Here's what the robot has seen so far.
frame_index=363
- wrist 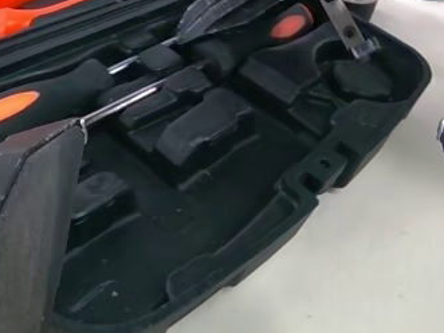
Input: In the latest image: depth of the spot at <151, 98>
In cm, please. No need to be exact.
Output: 24
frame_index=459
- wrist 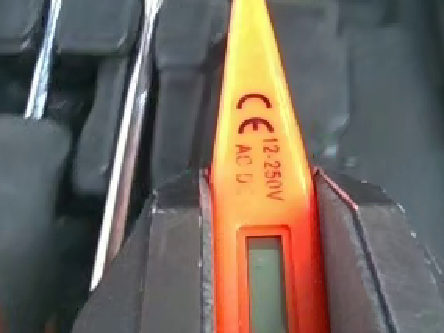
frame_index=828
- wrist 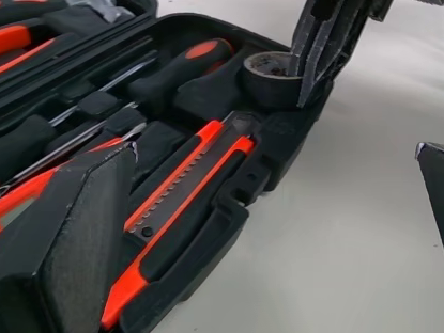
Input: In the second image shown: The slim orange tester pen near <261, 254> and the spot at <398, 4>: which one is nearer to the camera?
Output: slim orange tester pen near <261, 254>
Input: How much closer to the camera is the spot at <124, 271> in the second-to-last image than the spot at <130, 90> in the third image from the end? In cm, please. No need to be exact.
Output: 17
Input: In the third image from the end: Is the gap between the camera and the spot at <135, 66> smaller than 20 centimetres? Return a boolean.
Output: false
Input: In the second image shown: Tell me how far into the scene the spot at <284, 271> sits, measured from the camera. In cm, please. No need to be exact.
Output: 8
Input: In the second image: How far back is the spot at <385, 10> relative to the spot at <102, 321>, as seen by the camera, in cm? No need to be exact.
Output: 9
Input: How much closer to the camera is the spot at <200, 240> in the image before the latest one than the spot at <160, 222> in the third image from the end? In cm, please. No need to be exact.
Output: 13
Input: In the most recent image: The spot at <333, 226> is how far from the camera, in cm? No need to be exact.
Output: 21
